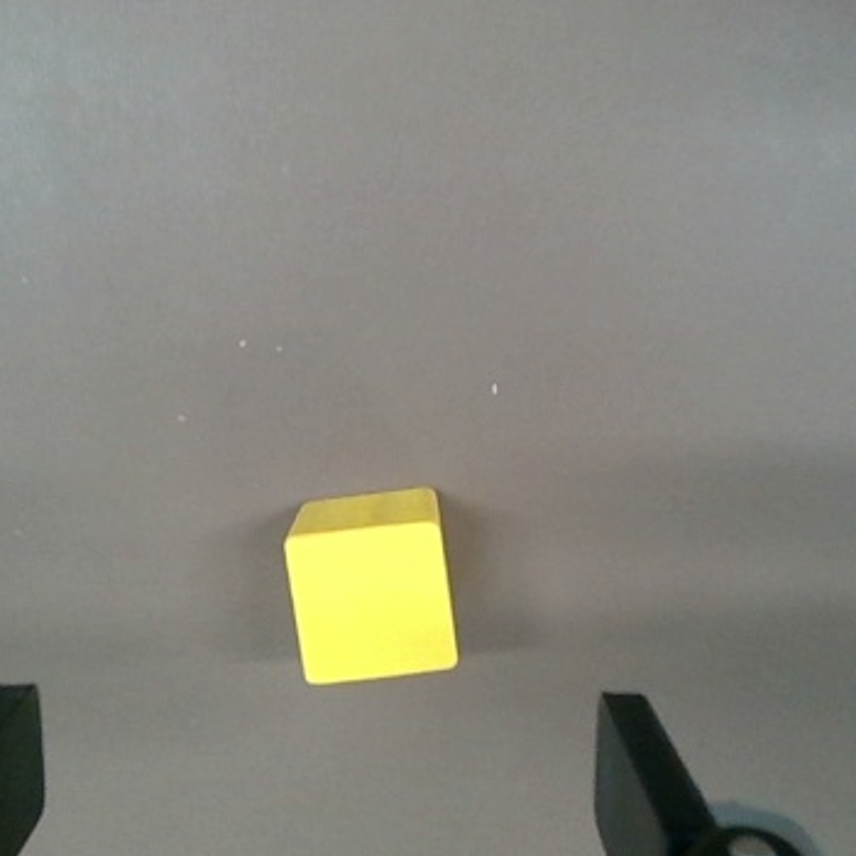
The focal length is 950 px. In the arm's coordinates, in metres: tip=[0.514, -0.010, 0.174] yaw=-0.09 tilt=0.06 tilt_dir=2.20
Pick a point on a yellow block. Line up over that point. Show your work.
Yellow block: pixel (365, 556)
Spot straight below the gripper: (367, 532)
Offset right in the picture: about 0.000 m
Offset up in the picture: about -0.007 m
Picture right, in the arm's axes = (cos(yaw), sin(yaw)) = (cos(-0.09), sin(-0.09)) = (0.996, -0.090)
Picture up, in the arm's axes = (-sin(yaw), cos(yaw)) = (0.090, 0.996)
Move = offset right * picture right + offset up * picture up = 0.000 * (0.996, -0.090) + (-0.007) * (0.090, 0.996) = (-0.001, -0.007) m
Goal = tip + move = (0.514, -0.010) + (-0.001, -0.007) = (0.513, -0.017) m
Distance to move = sqrt((-0.001)^2 + (-0.007)^2) = 0.007 m
Lined up before moving (within 0.02 m)? 0.007 < 0.02, so yes
